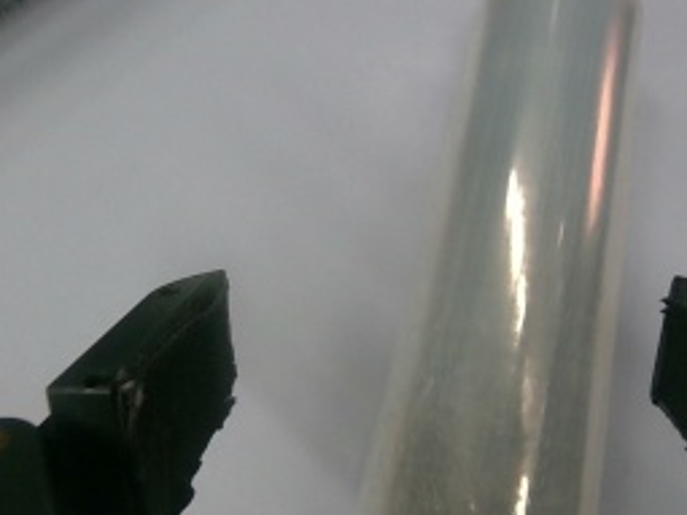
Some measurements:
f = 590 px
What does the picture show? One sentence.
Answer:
A shiny, translucent cylinder lies on a plain pale surface between two dark gripper fingers.
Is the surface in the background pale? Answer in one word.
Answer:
Yes
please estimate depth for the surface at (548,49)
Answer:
6.8 inches
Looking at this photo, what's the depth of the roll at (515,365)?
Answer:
5.3 inches
